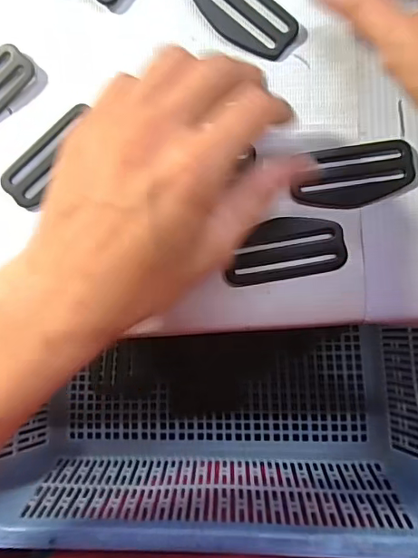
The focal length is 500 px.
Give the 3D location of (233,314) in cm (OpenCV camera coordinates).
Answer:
(1.2, 1.6, 25.6)

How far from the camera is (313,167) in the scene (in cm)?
24.5

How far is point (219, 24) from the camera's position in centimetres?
23.8

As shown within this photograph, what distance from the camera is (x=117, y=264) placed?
17.1 cm

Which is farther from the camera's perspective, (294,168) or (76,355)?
(294,168)

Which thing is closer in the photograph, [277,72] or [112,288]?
[112,288]

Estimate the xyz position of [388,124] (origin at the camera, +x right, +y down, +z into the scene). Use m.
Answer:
(0.088, -0.076, 0.243)

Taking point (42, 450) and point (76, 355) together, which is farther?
point (42, 450)

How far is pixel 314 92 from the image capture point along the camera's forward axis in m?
0.243

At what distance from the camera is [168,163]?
161 mm

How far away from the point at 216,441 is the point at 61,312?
292mm

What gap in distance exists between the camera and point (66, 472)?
413 millimetres

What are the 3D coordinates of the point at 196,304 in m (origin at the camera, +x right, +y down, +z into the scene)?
(-0.007, 0.011, 0.251)

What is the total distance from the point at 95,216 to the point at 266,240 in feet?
0.341

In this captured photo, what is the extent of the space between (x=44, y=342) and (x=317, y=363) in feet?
0.997

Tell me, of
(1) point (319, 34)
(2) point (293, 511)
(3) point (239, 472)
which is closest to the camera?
(1) point (319, 34)

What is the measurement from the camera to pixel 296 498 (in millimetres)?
375

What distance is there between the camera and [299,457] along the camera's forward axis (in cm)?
43.4

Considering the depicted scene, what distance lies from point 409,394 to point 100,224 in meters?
0.311

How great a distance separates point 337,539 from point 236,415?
5.03 inches

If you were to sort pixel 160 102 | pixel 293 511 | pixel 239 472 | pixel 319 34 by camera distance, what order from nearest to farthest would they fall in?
pixel 160 102, pixel 319 34, pixel 293 511, pixel 239 472

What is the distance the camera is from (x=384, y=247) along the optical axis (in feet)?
0.822

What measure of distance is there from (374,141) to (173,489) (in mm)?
281
